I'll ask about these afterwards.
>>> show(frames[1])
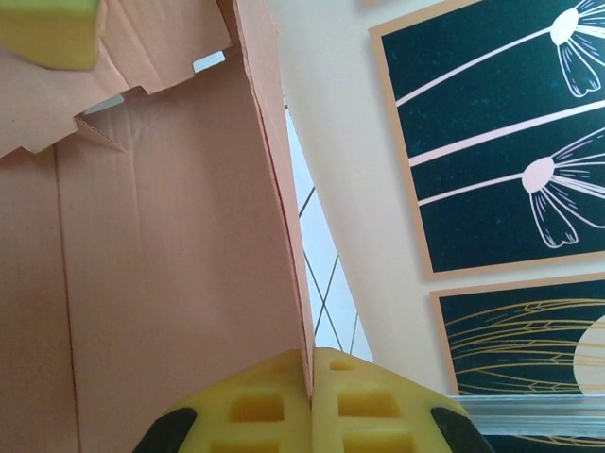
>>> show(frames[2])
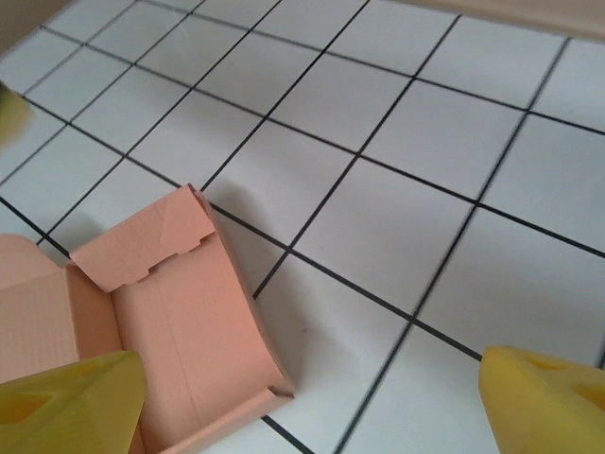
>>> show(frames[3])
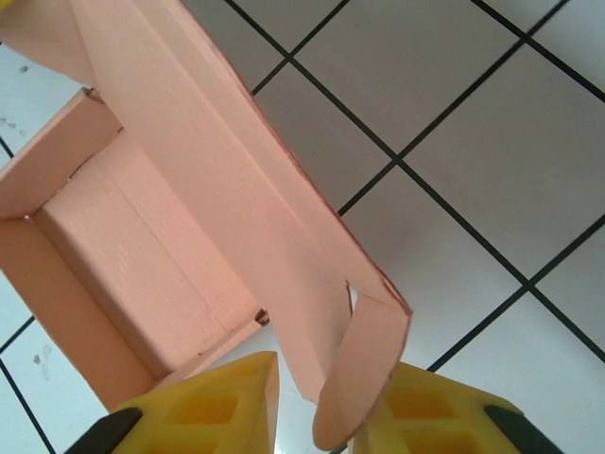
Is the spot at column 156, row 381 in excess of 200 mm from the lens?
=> yes
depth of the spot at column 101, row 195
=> 240 mm from the camera.
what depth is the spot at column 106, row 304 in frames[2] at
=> 274 mm or so.
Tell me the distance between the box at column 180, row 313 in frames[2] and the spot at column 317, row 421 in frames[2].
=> Close to 120 mm.
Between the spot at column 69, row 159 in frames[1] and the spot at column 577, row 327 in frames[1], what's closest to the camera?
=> The spot at column 69, row 159 in frames[1] is closer to the camera.
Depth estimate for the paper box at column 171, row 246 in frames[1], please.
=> 126 mm from the camera.
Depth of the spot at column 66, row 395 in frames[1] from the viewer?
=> Roughly 127 mm from the viewpoint.
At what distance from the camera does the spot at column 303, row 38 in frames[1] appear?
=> 407 mm or so.
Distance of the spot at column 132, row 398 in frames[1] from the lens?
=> That's 126 mm.
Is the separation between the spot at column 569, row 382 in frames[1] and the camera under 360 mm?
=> no
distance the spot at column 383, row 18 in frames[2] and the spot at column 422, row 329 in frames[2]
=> Around 324 mm.
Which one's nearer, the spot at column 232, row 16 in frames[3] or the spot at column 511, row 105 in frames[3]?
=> The spot at column 511, row 105 in frames[3], it seems.
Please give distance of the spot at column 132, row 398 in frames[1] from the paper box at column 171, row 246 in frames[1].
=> It's about 54 mm.
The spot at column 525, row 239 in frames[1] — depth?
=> Depth: 461 mm.
